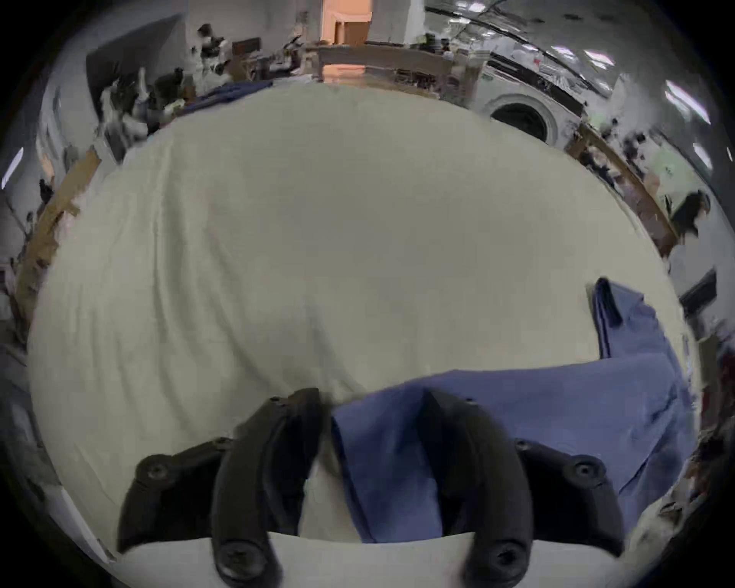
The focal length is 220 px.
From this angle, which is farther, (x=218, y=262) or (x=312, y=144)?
(x=312, y=144)

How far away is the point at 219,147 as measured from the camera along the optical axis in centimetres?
21.9

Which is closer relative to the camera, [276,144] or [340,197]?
[340,197]

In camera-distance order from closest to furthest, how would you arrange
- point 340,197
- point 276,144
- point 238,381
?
point 238,381, point 340,197, point 276,144

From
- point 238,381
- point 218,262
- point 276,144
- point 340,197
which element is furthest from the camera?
point 276,144

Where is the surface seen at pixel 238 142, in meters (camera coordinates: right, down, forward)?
(-0.183, -0.216, 0.224)

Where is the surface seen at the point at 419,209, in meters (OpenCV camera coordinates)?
(0.044, -0.073, 0.174)

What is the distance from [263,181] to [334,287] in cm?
14.1

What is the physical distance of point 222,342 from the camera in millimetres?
111

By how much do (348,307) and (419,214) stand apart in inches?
3.99

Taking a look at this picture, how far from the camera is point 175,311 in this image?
0.377 feet

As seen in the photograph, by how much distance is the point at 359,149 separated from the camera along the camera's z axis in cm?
21.9

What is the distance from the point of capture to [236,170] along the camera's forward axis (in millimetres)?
188

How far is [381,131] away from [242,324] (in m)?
0.300

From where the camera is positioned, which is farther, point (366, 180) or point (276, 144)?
point (276, 144)

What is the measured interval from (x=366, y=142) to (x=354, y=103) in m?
0.224

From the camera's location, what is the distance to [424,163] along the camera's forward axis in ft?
0.710

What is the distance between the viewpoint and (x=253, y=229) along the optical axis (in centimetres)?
15.0

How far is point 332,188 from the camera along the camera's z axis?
17.8 centimetres

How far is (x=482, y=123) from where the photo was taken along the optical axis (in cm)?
37.4

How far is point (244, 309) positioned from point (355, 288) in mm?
72

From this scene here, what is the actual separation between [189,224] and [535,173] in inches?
19.53

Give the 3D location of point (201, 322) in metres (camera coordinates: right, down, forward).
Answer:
(-0.107, 0.018, 0.114)
